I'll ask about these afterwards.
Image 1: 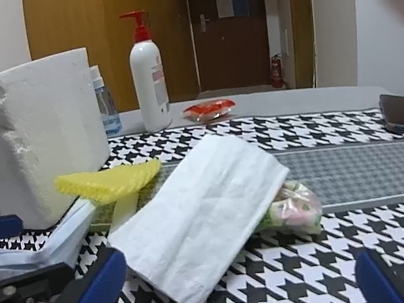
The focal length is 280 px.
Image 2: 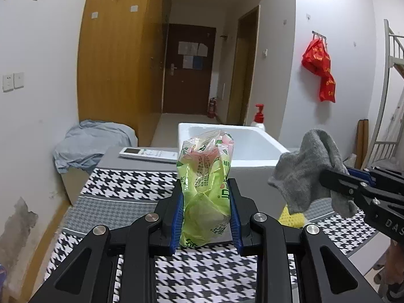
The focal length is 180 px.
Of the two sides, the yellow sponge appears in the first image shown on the left.
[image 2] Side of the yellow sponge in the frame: right.
